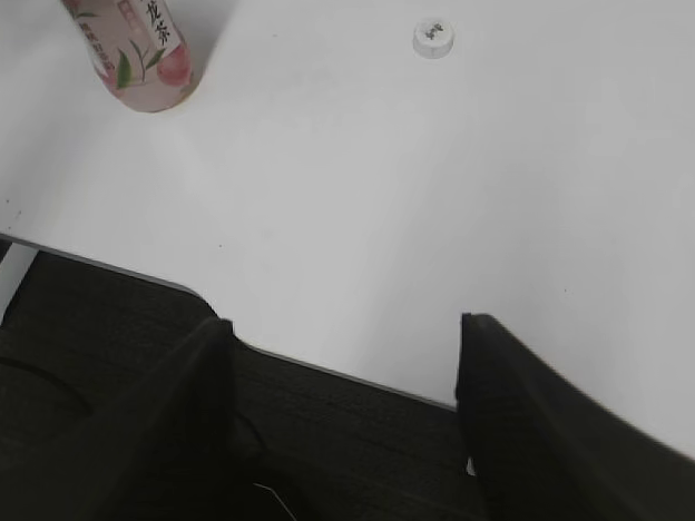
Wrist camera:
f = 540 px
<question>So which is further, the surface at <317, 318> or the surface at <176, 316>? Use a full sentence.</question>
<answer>Between the surface at <317, 318> and the surface at <176, 316>, the greater distance from the camera belongs to the surface at <176, 316>.</answer>
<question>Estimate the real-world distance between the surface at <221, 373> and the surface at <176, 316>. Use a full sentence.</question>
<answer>The segment joining the surface at <221, 373> and the surface at <176, 316> has a length of 113.9 centimetres.</answer>
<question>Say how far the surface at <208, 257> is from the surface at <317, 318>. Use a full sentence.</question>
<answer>The surface at <317, 318> lies at a distance from the surface at <208, 257> of about 8.3 centimetres.</answer>
